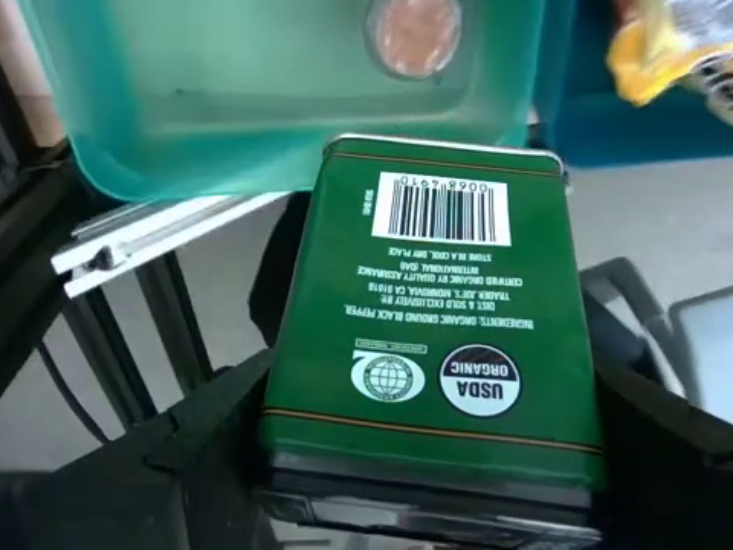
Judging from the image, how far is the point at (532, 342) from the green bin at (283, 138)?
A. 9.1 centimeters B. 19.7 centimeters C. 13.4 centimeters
B.
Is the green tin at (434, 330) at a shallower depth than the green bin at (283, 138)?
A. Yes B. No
A.
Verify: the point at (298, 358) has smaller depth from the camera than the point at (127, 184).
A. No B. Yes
B.
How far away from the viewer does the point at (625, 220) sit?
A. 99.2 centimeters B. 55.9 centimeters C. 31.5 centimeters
C.
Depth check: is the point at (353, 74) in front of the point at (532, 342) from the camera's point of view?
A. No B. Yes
A.
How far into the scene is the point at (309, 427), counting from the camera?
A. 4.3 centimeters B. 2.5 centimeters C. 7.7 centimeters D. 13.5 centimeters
C.
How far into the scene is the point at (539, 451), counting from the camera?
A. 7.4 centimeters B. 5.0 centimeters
A.
